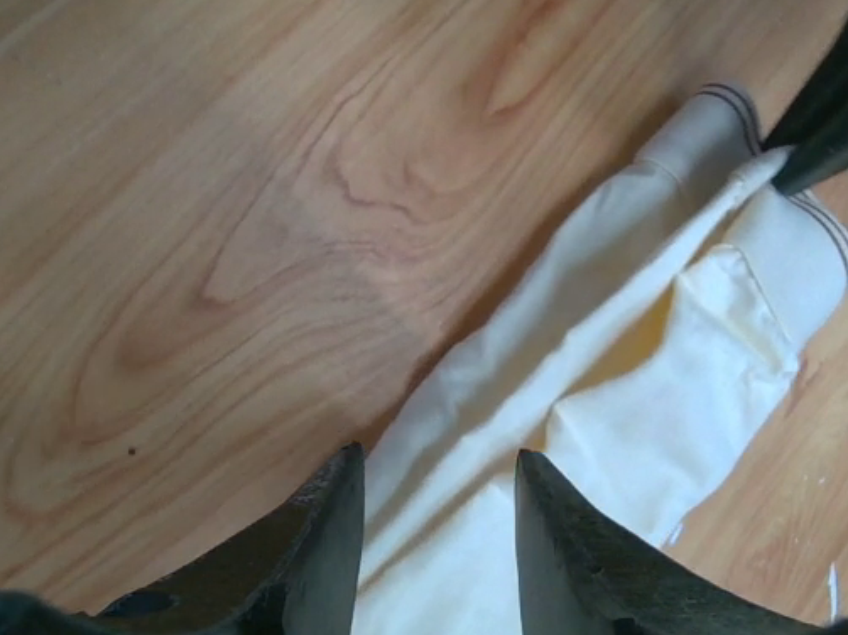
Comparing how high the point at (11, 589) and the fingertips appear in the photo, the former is lower.
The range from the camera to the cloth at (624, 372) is 7.6 inches.
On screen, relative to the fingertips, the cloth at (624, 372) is higher.
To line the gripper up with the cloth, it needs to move 1.9 inches right.
